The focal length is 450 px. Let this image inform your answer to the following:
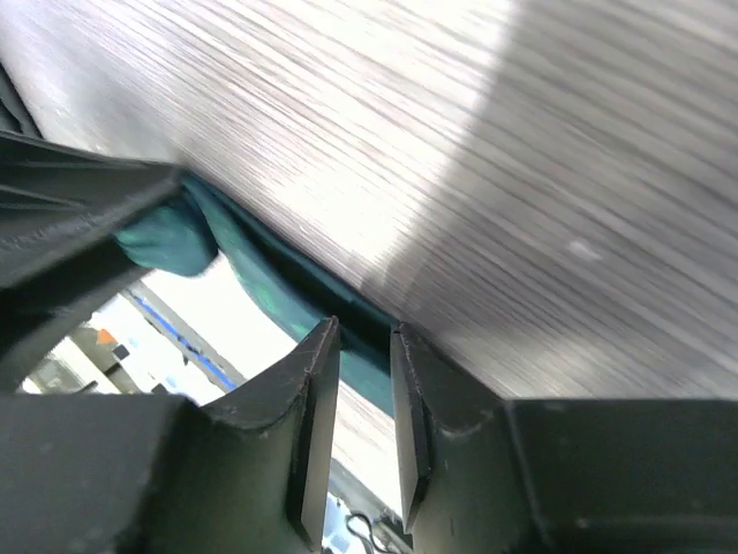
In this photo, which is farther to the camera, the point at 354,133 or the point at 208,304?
the point at 208,304

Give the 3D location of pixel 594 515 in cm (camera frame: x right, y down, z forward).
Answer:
(1.5, 1.6, 2.9)

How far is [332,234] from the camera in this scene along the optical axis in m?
0.14

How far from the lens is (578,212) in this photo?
85 millimetres

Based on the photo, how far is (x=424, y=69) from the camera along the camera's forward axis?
3.41 inches

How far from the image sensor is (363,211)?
4.99 inches

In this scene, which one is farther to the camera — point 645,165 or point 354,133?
point 354,133

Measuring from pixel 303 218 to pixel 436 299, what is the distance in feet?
0.17

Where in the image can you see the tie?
(248,271)

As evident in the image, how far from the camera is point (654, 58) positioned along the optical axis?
6.2cm

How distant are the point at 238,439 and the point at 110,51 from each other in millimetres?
175

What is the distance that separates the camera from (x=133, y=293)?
1.446 ft

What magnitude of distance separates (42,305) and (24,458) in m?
0.18

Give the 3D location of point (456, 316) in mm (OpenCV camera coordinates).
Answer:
(24, 12, 130)

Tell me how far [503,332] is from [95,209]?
14.9 cm

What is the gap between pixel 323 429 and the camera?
11.5 cm

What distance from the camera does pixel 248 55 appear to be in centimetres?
11.7

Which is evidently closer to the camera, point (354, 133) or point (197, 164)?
point (354, 133)
